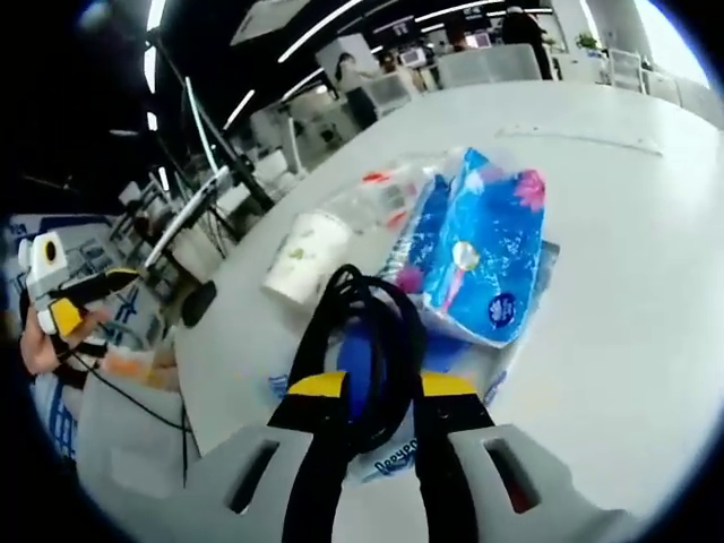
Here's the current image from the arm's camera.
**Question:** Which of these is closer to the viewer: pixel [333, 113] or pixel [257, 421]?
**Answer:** pixel [257, 421]

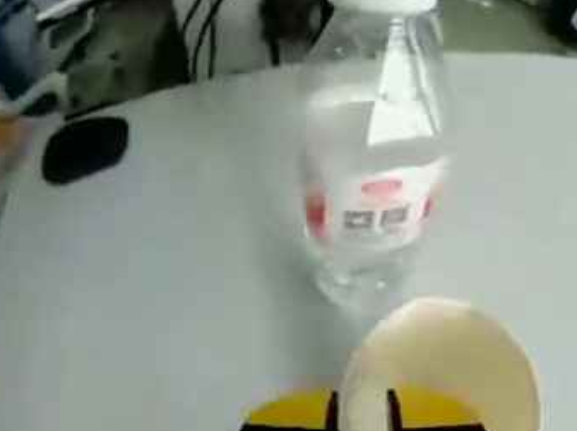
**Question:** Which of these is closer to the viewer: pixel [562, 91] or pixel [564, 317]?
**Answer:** pixel [564, 317]

